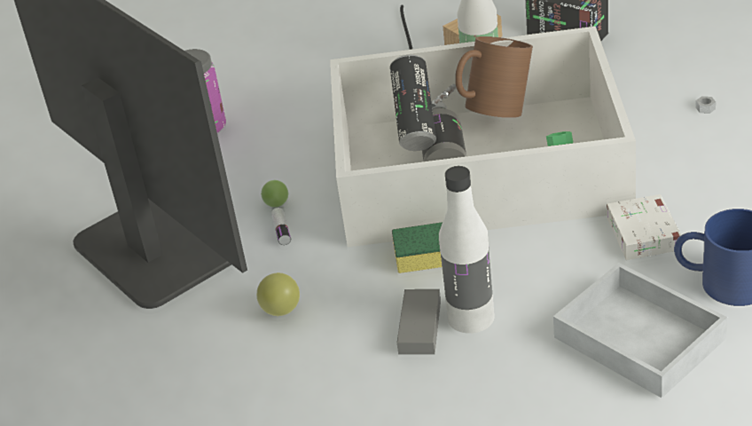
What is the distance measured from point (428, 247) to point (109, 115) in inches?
17.75

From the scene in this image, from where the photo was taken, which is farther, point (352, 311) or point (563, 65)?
point (563, 65)

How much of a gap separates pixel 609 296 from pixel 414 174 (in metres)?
0.30

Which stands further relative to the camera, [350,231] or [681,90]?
[681,90]

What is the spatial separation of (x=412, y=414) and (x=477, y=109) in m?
0.55

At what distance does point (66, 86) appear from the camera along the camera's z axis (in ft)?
6.33

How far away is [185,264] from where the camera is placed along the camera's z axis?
1913mm

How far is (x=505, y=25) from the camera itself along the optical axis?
2.33m

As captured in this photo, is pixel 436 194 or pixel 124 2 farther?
pixel 124 2

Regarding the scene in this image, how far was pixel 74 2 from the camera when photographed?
1.75 meters

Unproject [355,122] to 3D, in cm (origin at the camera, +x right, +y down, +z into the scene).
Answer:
(-3.2, -14.0, 214.0)

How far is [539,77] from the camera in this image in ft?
6.92

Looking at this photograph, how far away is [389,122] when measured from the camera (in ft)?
7.02

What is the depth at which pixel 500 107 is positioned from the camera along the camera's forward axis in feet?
6.61

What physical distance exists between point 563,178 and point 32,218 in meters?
0.79

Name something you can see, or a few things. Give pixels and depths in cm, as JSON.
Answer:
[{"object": "can", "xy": [412, 103], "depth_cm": 196.1}, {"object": "sponge", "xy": [417, 248], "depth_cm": 184.7}]

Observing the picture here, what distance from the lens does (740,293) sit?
1.73 m

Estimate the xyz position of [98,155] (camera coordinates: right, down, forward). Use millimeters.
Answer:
(-392, -81, 1960)
